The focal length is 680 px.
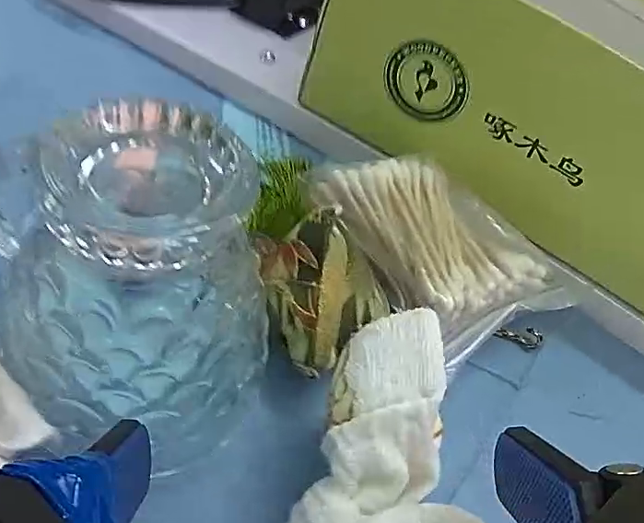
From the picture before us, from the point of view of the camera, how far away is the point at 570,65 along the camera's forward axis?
0.762 feet

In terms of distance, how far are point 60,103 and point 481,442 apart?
22.3 centimetres

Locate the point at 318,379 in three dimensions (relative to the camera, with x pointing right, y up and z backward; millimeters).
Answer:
(-1, -39, -224)

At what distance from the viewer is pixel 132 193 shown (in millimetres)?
151

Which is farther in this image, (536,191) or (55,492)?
(536,191)

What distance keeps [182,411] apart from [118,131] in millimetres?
73

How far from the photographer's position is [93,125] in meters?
0.16

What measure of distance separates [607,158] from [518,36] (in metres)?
0.06

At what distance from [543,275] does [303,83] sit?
0.13 m

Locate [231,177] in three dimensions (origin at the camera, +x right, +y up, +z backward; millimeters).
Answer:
(-21, 19, -157)

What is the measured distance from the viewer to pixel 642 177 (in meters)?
0.24

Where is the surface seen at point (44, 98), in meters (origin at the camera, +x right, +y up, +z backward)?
(-0.124, 0.073, -0.285)

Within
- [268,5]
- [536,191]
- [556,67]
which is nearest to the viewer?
[556,67]

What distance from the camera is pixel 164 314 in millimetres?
156

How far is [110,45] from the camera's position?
12.75 inches

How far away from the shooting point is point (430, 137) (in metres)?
0.28

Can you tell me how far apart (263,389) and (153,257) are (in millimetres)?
84

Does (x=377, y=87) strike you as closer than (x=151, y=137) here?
No

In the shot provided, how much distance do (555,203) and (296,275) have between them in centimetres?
11.8

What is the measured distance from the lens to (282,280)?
21.0 cm

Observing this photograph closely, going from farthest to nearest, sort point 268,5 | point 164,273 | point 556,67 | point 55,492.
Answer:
point 268,5 > point 556,67 > point 164,273 > point 55,492

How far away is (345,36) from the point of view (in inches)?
10.71

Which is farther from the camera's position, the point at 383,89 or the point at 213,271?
the point at 383,89
